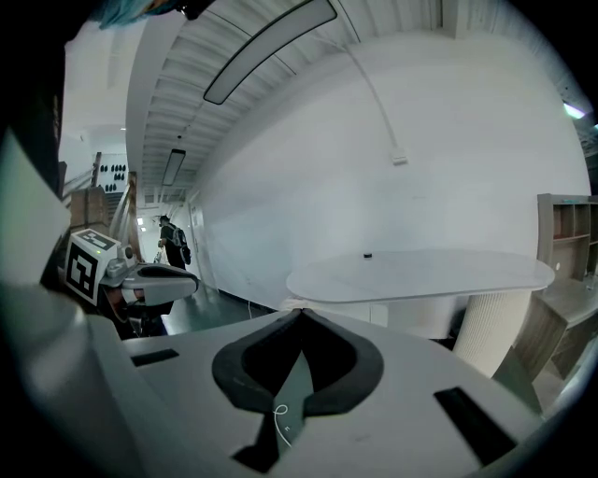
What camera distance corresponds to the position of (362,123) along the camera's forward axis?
2.438ft

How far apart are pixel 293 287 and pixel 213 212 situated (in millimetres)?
2145

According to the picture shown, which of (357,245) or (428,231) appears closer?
(428,231)

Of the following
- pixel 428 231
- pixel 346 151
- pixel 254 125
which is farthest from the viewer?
pixel 254 125

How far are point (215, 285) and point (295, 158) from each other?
9.059ft

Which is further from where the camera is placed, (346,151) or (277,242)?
(277,242)

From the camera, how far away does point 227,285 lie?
216.6 cm

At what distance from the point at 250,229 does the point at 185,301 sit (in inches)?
87.78

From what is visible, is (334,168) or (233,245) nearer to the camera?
(334,168)

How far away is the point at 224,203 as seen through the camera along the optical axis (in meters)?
1.806

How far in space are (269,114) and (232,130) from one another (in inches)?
30.14

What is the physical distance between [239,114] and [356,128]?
1.573 metres

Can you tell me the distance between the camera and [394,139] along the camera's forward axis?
658mm

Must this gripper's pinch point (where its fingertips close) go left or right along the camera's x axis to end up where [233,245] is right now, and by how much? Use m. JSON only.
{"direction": "left", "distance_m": 0.919}

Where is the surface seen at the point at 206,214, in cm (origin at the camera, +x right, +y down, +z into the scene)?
(-172.0, -46.3, 226.2)

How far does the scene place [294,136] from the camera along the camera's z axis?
41.05 inches

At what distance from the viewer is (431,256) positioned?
566mm

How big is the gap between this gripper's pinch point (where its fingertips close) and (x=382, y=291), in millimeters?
408

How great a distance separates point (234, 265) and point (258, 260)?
58.3 centimetres

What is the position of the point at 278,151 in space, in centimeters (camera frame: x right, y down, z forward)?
(-19.7, -80.8, 115.8)

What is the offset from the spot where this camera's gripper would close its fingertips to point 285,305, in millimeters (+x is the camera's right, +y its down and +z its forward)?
(-113, 479, 956)

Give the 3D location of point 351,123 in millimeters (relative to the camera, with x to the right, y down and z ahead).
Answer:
(357, -807, 780)

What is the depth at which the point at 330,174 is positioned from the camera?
0.938m

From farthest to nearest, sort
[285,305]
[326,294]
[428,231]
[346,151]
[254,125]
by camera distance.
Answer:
[254,125] > [285,305] > [346,151] > [428,231] > [326,294]

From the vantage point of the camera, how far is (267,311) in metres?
1.628

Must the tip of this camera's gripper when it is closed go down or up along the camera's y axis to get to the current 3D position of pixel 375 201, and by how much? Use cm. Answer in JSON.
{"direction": "up", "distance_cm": 29.4}

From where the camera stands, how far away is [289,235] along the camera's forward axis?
1234 mm
